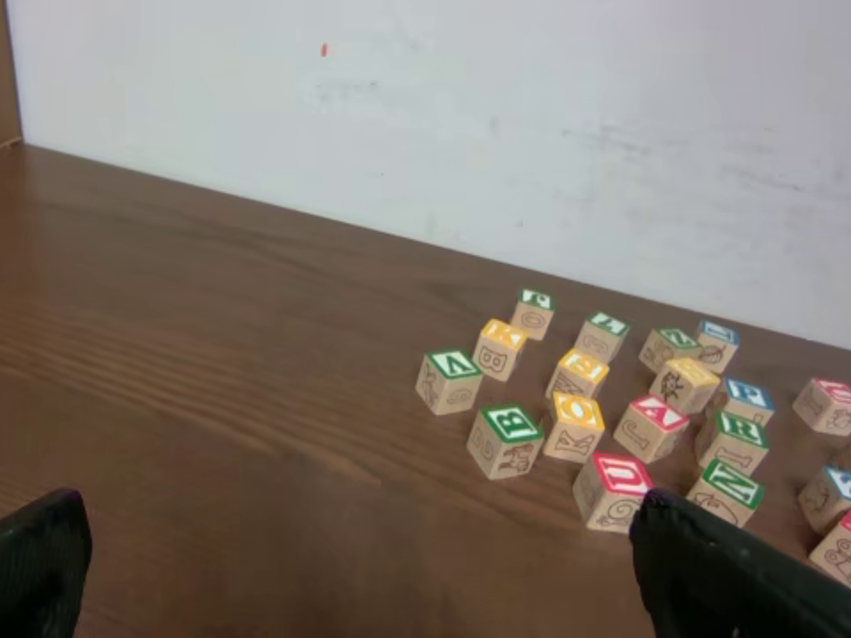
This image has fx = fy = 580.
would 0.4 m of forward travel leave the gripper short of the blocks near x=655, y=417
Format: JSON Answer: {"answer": false}
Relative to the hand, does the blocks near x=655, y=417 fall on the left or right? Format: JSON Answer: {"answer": "right"}
